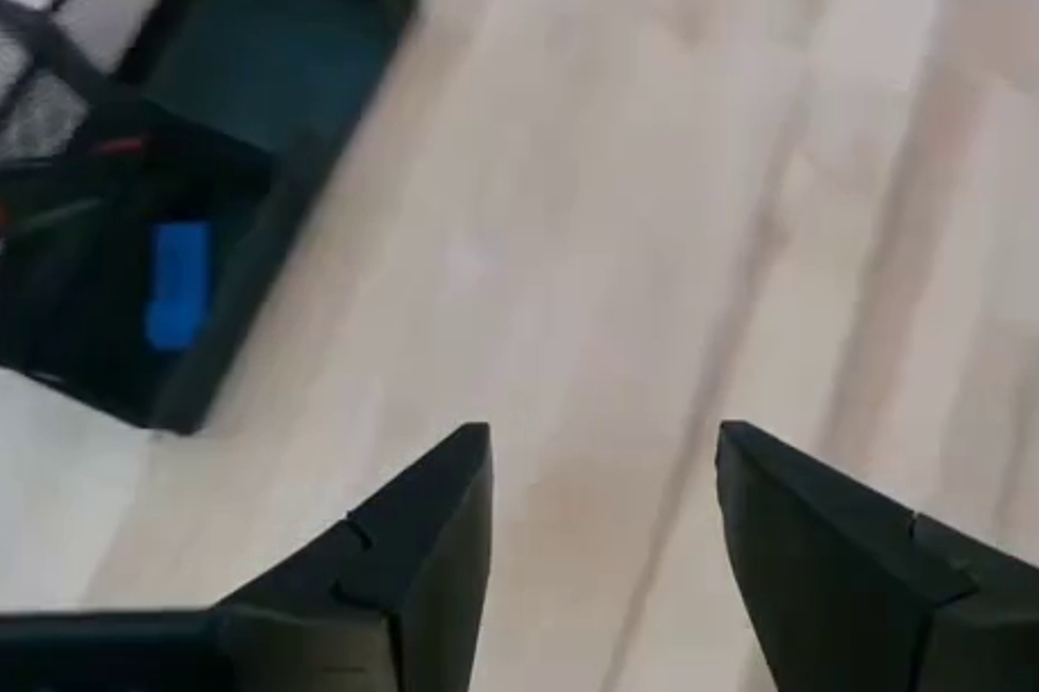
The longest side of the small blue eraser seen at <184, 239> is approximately 0.051 m.
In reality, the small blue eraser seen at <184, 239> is 0.021 m wide.
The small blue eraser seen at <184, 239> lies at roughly 0.291 m from the camera.
